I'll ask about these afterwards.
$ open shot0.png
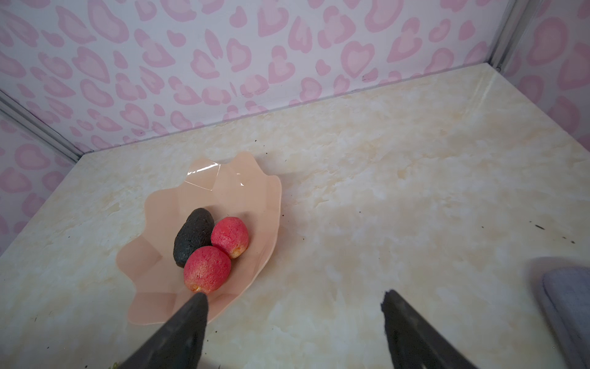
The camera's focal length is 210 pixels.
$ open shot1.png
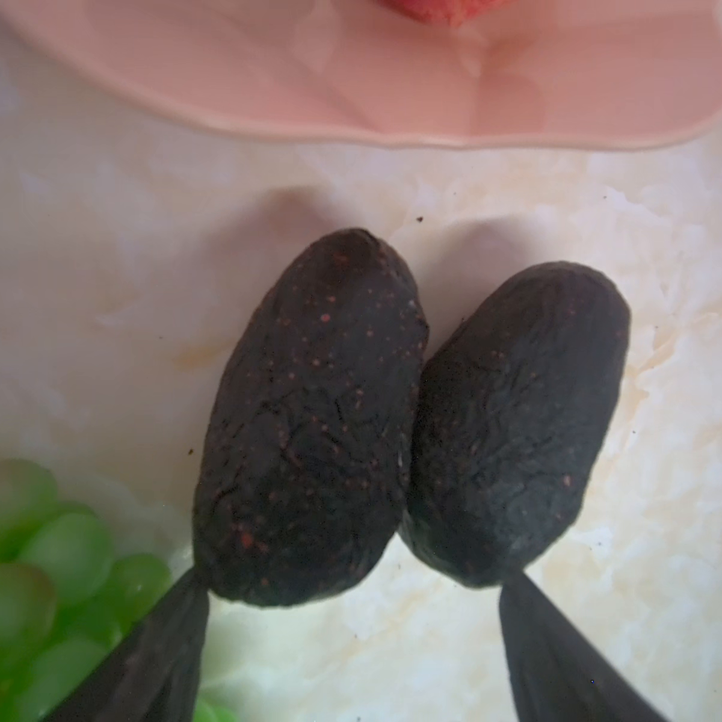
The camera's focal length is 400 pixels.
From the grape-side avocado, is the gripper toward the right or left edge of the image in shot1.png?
Left.
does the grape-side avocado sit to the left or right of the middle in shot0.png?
Left.
